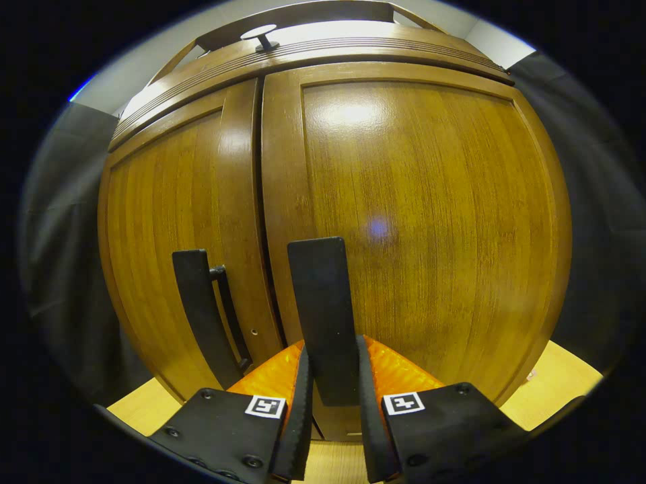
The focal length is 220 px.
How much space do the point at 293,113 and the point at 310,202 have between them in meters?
0.085

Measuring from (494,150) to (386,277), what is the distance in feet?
0.498

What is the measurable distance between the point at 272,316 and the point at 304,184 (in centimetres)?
11.3

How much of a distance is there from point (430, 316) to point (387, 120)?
17.2 centimetres

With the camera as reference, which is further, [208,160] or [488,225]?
[208,160]

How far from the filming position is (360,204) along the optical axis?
0.142 meters

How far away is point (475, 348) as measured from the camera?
137mm

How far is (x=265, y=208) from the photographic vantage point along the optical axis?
14.9cm

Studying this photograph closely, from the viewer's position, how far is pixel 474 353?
0.452 ft

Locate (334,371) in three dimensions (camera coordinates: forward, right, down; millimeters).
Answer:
(110, 6, 89)

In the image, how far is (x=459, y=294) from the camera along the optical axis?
0.137 metres

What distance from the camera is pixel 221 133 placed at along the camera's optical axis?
0.493 ft

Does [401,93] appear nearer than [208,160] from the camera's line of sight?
Yes

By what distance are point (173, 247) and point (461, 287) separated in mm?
251

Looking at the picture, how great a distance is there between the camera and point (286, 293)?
149 mm

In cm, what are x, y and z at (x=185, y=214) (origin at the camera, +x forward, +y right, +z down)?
(16.4, -12.3, -2.9)

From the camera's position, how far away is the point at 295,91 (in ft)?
0.452

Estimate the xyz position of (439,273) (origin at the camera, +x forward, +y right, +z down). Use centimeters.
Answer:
(13.8, 8.4, 2.6)

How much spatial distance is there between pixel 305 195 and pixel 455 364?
0.701 ft

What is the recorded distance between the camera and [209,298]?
0.121 meters
